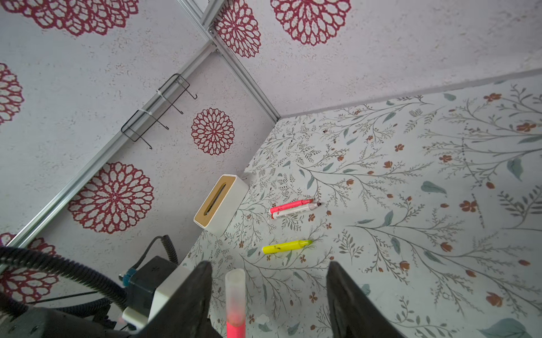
If I tell the robot to shift its gripper rightward in the camera frame, will that help it reach the pink pen at pixel <292, 204>?
yes
With view-space z negative in front of the camera, would the translucent pen cap at pixel <236, 299> or the yellow pen at pixel <292, 245> have a z of smaller magnitude? Answer the yellow pen at pixel <292, 245> or the translucent pen cap at pixel <236, 299>.
the translucent pen cap
